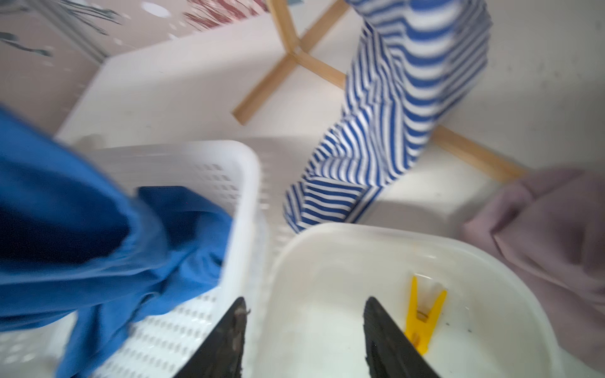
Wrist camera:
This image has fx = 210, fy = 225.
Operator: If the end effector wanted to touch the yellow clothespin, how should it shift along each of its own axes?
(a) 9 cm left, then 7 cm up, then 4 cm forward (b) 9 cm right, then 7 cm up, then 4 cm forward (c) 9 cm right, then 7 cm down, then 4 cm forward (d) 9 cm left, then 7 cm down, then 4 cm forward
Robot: (c) 9 cm right, then 7 cm down, then 4 cm forward
